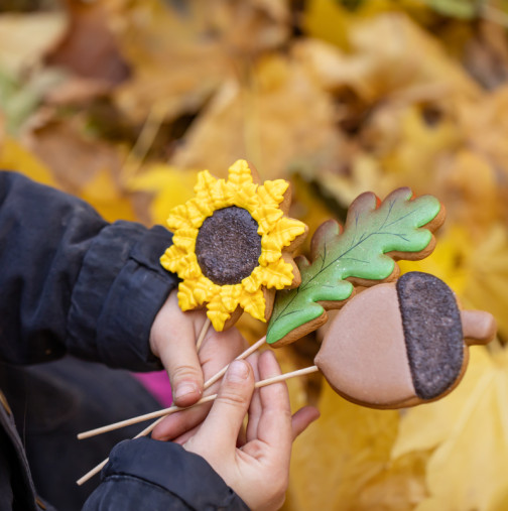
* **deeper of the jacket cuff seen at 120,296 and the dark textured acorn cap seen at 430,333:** The jacket cuff
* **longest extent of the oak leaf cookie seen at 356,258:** 0.103 metres
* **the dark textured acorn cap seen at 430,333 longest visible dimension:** 0.055 metres
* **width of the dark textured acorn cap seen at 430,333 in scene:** 0.026 metres
